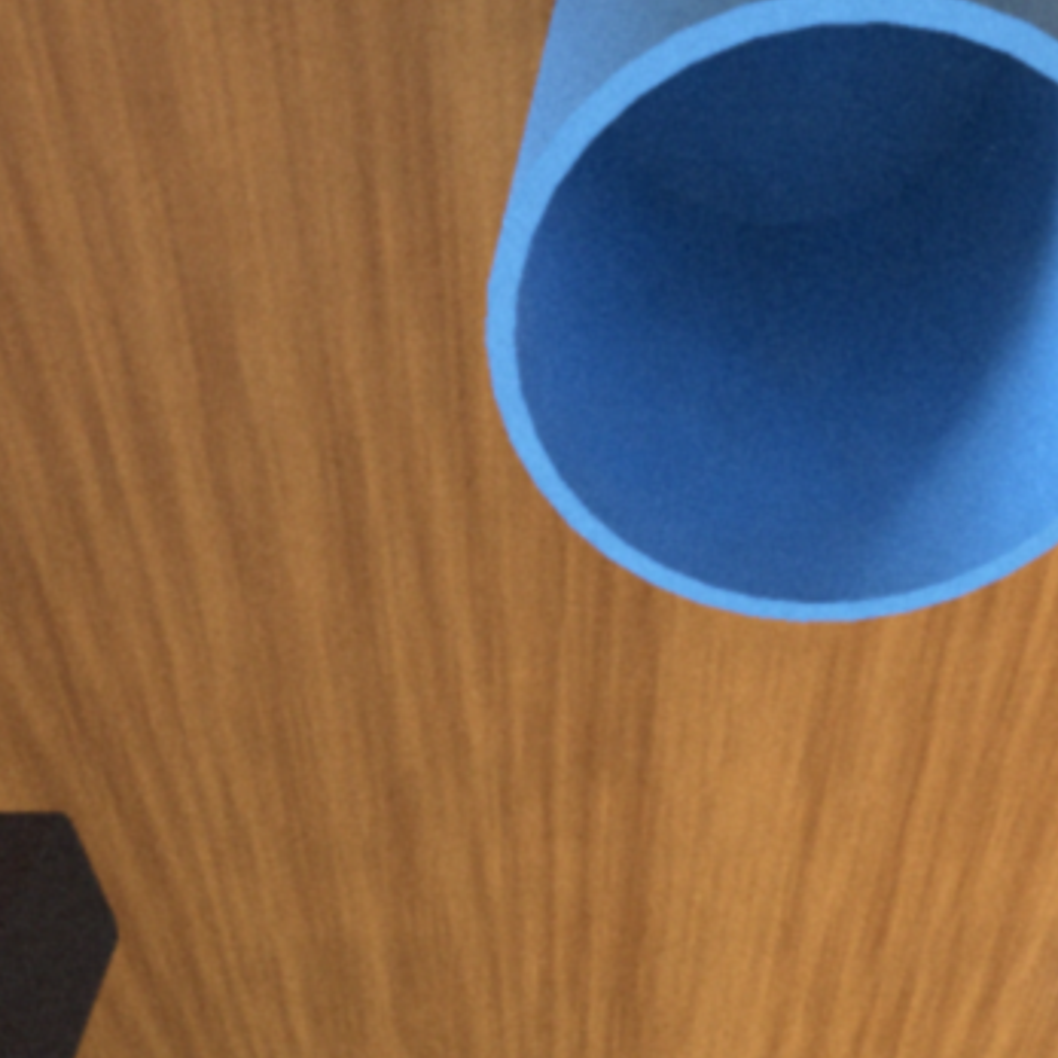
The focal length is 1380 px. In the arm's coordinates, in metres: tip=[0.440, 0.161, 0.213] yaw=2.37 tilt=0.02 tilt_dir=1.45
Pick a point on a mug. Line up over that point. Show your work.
Mug: pixel (846, 260)
Going straight down, the gripper lands at: (707, 72)
Error right in the image ≈ 0.024 m
Error up in the image ≈ -0.027 m
Image right, in the arm's axes = (cos(yaw), sin(yaw)) = (cos(2.37), sin(2.37)) = (-0.717, 0.697)
Image up, in the arm's axes = (-sin(yaw), cos(yaw)) = (-0.697, -0.717)
Move = error right × image right + error up × image up = 0.024 × (-0.717, 0.697) + (-0.027) × (-0.697, -0.717) = (0.002, 0.036) m
New position = tip + move = (0.440, 0.161) + (0.002, 0.036) = (0.442, 0.197) m
Distance to move = √(0.002² + 0.036²) = 0.036 m
Lined up to begin with (within 0.02 m)? 0.036 ≥ 0.02, so no
